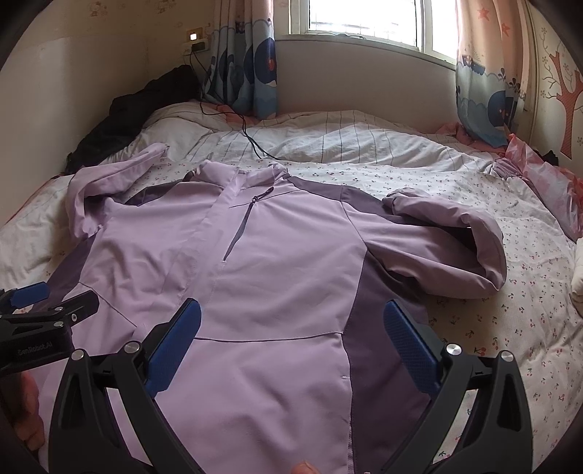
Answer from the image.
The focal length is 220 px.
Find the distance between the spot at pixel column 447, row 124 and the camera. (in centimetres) about 77.6 cm
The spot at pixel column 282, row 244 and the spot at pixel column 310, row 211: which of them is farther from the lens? the spot at pixel column 310, row 211
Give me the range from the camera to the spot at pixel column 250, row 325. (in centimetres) about 19.4 cm
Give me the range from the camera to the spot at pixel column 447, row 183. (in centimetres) about 47.0 cm
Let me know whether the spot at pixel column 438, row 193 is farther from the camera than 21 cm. yes
